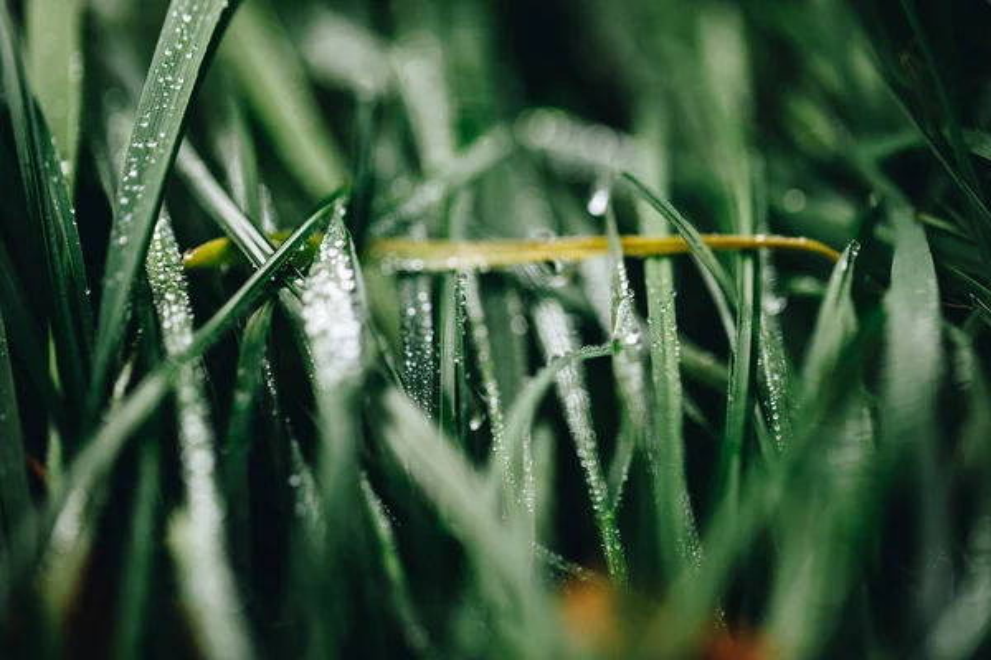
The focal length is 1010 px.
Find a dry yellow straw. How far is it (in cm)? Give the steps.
Position in the image: (521, 249)
Endpoints: (184, 259), (833, 249)
Apparent size = √((833 − 184)² + (259 − 249)²) = 649 px
Actual size ≈ 7.7 cm
Distance = focal length × actual size ÷ apparent size = 1010 × 7.7 ÷ 649 = 12.0 cm
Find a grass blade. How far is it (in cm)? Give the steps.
Position in the image: (668, 400)
Endpoints: (654, 129), (678, 571)
Apparent size = √((678 − 654)² + (571 − 129)²) = 443 px
Actual size ≈ 4.4 cm
Distance = focal length × actual size ÷ apparent size = 1010 × 4.4 ÷ 443 = 10.0 cm
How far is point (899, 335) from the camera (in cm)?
9.2
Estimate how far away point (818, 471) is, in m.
0.09
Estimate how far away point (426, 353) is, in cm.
10.7
